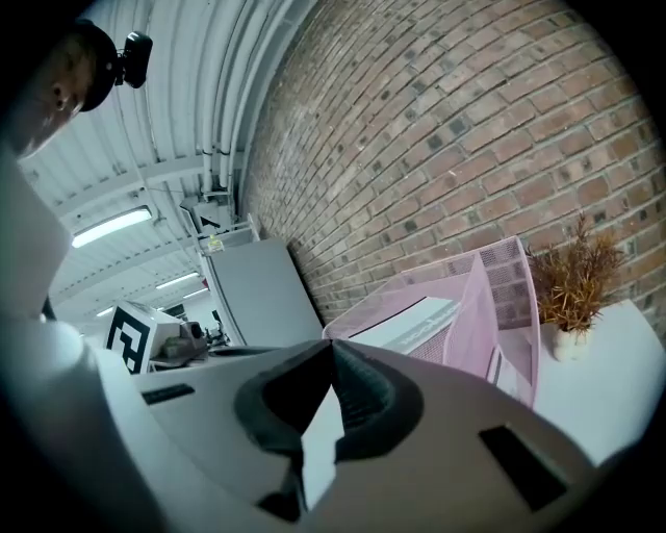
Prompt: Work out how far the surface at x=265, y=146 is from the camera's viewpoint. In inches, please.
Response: 38.0 inches.

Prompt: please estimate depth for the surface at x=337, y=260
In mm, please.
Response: 793 millimetres.

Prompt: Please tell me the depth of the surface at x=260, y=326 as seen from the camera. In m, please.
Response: 0.814 metres.

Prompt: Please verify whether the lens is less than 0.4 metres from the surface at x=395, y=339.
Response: Yes.

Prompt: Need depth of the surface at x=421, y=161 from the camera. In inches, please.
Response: 14.4 inches.

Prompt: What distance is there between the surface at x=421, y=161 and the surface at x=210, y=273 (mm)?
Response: 1060 millimetres.

